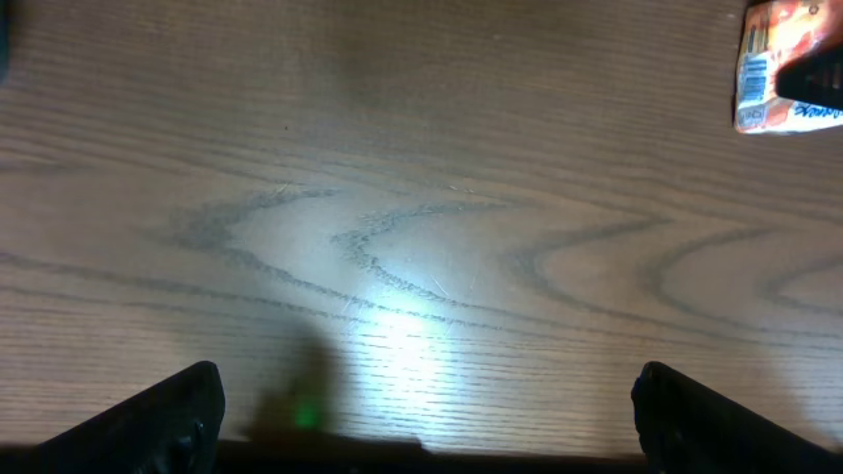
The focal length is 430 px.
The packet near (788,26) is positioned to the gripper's right.
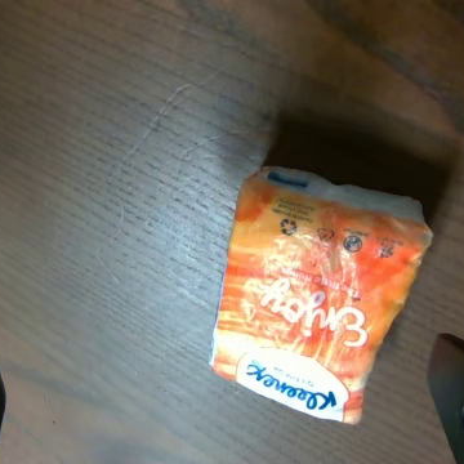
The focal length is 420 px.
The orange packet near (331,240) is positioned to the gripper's right.
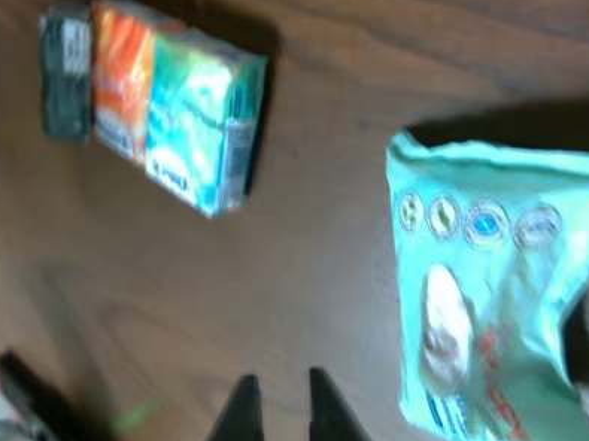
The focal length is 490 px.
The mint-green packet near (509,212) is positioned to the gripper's right.
